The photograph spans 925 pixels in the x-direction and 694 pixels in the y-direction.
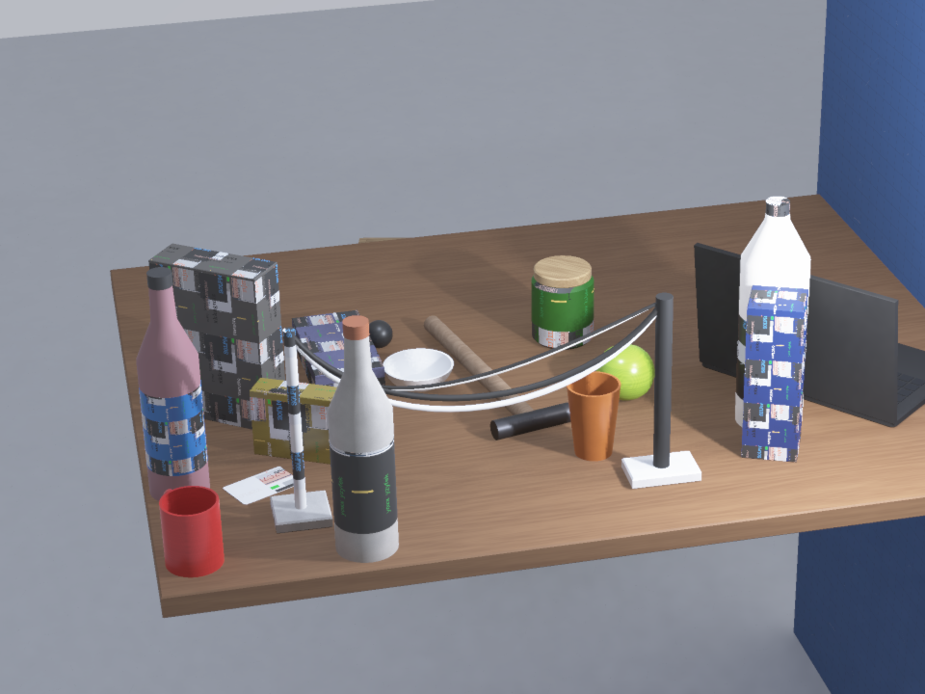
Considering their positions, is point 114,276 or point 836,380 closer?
point 836,380

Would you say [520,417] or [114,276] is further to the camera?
[114,276]

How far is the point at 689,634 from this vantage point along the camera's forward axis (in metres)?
3.952

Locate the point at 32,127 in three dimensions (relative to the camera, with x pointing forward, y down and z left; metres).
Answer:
(6.326, -0.636, 1.247)

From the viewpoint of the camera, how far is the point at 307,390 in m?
2.783

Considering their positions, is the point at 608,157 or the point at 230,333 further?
the point at 608,157

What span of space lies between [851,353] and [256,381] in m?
0.774

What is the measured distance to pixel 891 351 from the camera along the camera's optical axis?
2787 millimetres

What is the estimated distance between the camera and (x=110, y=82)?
6654mm

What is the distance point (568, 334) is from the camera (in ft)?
10.033

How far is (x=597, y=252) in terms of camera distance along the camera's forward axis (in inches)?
132.64

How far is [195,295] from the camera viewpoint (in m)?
2.833

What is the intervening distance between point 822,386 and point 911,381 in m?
0.137

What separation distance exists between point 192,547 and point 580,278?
753mm

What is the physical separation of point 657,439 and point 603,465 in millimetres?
94

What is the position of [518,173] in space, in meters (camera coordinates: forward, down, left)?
(5.922, -0.469, -0.153)

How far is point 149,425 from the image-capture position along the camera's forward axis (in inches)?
105.64
